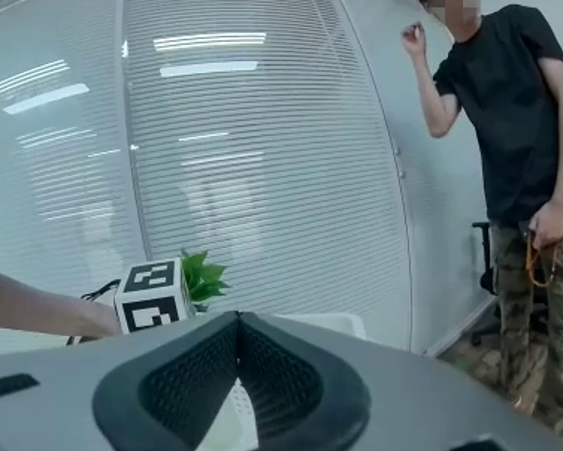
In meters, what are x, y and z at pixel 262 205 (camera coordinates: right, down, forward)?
(-0.066, -0.070, 0.778)

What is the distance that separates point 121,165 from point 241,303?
62.9cm

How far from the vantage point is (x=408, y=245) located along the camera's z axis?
3.331ft

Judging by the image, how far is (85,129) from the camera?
553 millimetres

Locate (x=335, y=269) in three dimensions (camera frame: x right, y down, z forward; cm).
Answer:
(21.2, 17.3, 88.8)

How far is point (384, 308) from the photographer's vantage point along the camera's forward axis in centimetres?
99.4

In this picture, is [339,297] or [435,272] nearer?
[339,297]

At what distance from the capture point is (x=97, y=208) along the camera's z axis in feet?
1.941

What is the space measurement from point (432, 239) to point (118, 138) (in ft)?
4.760

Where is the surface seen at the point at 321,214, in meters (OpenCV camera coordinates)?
(0.153, -0.042, 0.858)

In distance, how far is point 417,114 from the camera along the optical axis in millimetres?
1037

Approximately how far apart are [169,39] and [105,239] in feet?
2.576

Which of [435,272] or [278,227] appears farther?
[435,272]

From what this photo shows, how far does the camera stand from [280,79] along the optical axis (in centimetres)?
78.2

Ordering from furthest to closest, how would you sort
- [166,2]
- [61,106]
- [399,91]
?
[399,91] → [166,2] → [61,106]

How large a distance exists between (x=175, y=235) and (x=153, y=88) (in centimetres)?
52.7

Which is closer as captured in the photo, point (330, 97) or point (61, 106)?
point (61, 106)

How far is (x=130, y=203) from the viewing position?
619 mm

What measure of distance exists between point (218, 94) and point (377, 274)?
3.153ft

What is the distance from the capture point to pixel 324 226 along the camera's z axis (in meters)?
0.864

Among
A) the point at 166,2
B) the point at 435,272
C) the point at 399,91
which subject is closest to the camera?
the point at 166,2

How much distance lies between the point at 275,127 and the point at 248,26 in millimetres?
479

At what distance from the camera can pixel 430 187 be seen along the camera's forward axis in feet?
3.510
